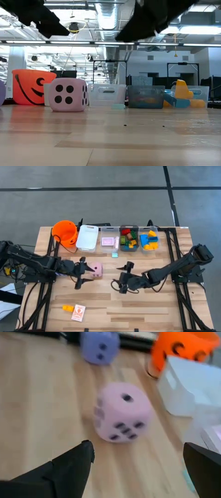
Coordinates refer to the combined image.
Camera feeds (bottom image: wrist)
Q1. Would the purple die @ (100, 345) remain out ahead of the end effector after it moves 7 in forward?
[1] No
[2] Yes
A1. 2

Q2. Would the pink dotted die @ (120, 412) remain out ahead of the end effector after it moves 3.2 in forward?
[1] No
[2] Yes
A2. 2

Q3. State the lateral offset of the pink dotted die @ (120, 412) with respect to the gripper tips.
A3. 0.6 in left

